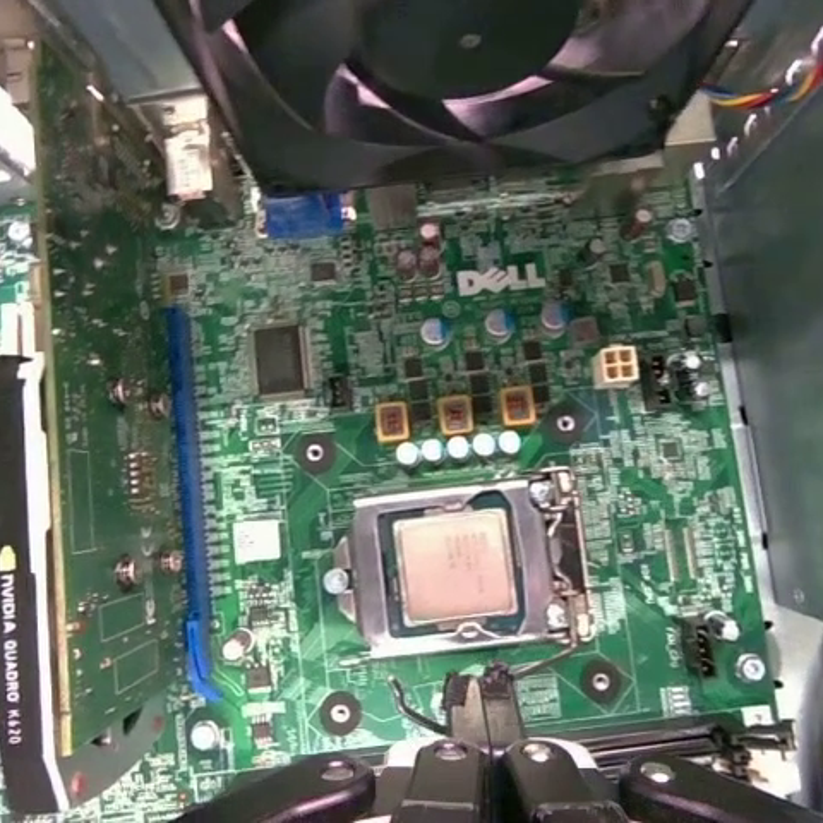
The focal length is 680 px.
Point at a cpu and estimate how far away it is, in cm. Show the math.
Pixel: (453, 568)
Edges: (398, 574), (512, 562)
Size in the image = √((512 - 398)² + (574 - 562)²) = 115 px
Physical size ≈ 3.3 cm
Distance = focal length · physical size / size in the image = 680 · 3.3 / 115 = 19.5 cm
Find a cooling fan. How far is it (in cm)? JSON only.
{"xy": [453, 71], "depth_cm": 12.1}
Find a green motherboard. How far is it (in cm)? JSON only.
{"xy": [403, 328], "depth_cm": 20.8}
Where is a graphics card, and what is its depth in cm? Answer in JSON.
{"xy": [16, 568], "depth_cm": 13.0}
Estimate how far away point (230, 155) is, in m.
0.205
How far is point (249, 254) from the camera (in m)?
0.211
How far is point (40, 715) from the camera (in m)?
0.126
